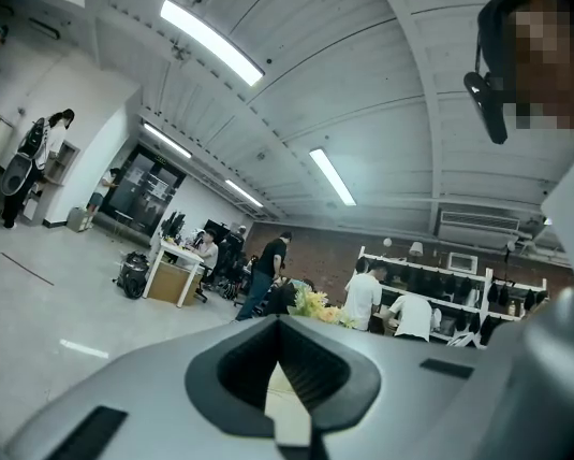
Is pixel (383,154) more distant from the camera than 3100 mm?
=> No
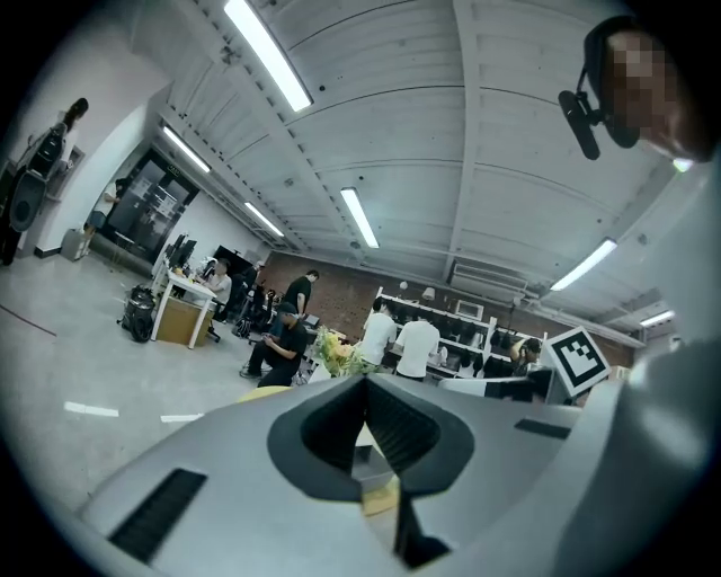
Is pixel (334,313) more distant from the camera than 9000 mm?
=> No
